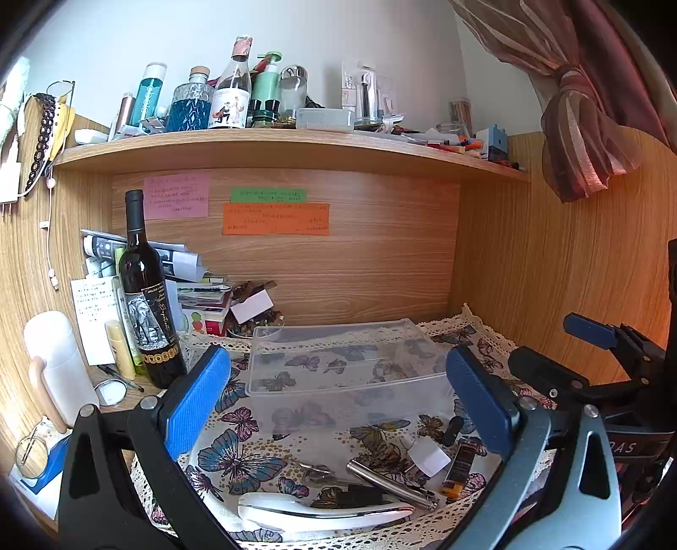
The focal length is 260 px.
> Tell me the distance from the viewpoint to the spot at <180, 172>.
Around 40.2 centimeters.
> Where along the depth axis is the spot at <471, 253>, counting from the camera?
It's 53.4 centimeters away.
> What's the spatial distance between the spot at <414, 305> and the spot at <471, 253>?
18.5 centimeters or so.
